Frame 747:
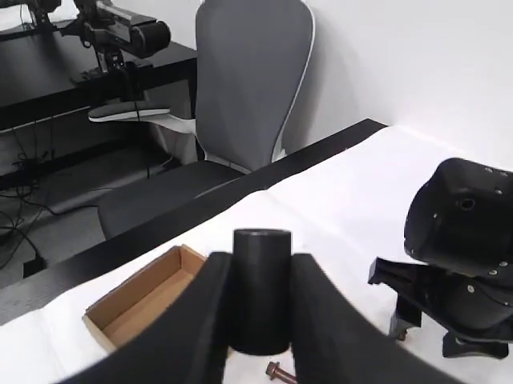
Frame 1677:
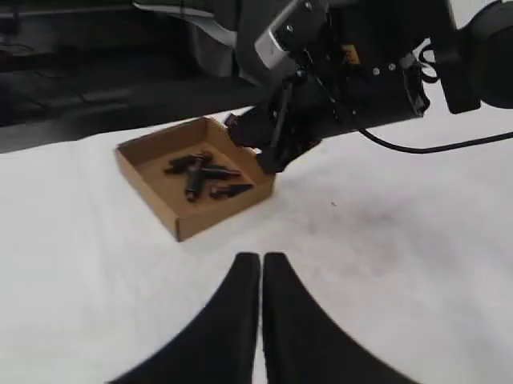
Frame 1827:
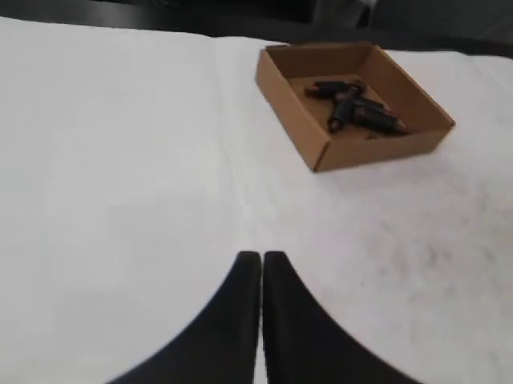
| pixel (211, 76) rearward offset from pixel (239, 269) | 12.9 in |
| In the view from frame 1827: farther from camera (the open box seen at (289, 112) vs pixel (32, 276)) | The open box seen at (289, 112) |
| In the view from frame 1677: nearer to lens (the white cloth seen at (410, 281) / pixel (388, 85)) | Pixel (388, 85) |
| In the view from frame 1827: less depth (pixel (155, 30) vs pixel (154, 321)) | Pixel (154, 321) |
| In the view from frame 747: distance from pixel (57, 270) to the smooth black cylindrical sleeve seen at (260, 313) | 22.6 in |
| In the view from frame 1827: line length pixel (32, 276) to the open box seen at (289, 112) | 9.7 in |
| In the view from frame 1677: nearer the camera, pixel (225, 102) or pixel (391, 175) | Pixel (391, 175) |
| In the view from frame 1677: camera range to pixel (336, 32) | 12.2 in |
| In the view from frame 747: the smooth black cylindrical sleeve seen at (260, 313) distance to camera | 4.1 in |
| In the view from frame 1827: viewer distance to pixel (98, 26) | 18.0 in |
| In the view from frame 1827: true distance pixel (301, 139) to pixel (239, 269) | 10.7 in |
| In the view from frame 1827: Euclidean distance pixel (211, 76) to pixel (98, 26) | 5.9 in |
